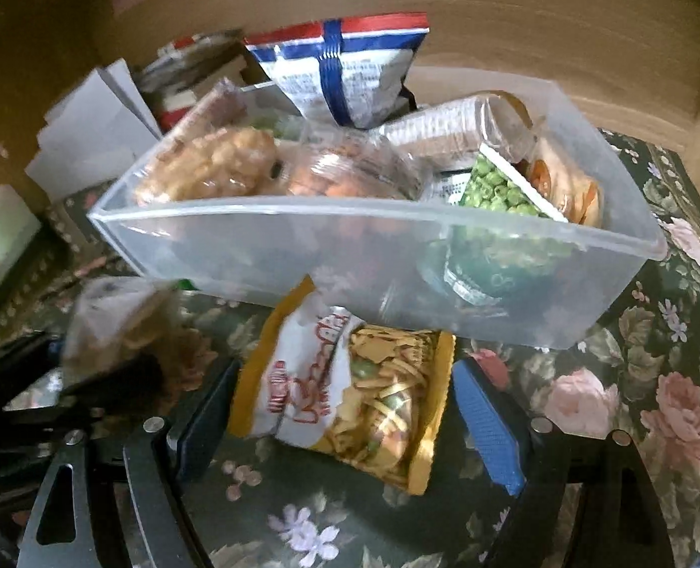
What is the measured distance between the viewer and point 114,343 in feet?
0.324

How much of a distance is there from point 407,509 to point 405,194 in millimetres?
126

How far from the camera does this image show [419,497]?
89 mm

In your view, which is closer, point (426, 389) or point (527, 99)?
point (426, 389)

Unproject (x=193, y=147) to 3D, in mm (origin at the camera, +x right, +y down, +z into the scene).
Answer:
(-87, -76, 143)

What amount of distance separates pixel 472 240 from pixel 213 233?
3.56 inches

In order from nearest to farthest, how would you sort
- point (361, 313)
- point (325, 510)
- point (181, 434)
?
point (181, 434), point (325, 510), point (361, 313)

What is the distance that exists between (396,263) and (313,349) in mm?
41

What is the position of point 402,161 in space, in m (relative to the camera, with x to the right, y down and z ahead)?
(0.024, -0.056, 0.133)

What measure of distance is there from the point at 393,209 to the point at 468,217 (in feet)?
0.065

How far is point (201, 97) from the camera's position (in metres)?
0.230

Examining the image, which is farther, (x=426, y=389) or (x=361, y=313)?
(x=361, y=313)

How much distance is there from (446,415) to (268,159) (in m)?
0.150

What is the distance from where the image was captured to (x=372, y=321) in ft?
0.452

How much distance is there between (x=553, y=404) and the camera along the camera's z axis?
10.0 cm

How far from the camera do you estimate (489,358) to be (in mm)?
120

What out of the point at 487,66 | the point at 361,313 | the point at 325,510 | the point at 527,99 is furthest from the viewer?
the point at 487,66

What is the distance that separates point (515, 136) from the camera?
108mm

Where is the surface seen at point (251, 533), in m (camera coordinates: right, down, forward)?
(-0.038, 0.098, 0.087)

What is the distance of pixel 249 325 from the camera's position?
152mm

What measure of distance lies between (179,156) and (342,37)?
4.22 inches

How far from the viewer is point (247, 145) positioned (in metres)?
0.142
